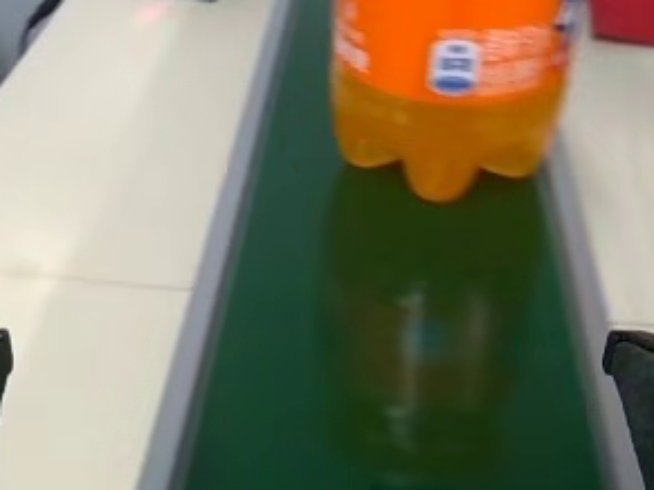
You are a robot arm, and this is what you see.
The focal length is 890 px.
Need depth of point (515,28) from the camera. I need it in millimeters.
The camera is 215 mm from point (515,28).

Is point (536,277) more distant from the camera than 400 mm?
No

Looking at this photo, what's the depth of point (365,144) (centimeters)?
It's 24.4 cm away.

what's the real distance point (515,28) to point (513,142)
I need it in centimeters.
Roughly 3.2 cm in a straight line.

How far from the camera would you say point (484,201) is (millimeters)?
Point (484,201) sits about 242 mm away.

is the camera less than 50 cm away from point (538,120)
Yes

